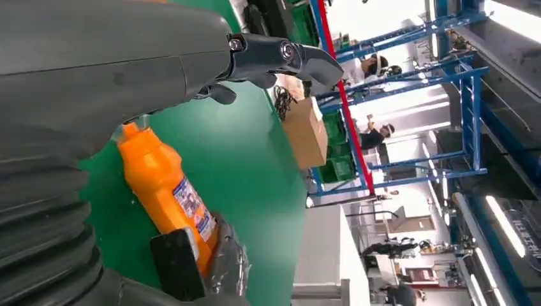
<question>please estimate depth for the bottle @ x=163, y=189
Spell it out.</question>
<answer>Three hundred forty-four millimetres.</answer>
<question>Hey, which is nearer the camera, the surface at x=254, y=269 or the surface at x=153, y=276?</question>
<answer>The surface at x=153, y=276.</answer>
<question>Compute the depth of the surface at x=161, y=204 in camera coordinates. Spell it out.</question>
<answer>Three hundred forty-five millimetres.</answer>
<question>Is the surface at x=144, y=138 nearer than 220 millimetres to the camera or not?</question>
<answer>No.</answer>
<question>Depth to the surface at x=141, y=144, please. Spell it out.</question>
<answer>Three hundred thirty-three millimetres.</answer>
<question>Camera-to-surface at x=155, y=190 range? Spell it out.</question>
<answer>Three hundred forty millimetres.</answer>
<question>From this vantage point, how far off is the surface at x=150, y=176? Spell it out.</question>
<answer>Three hundred thirty-three millimetres.</answer>
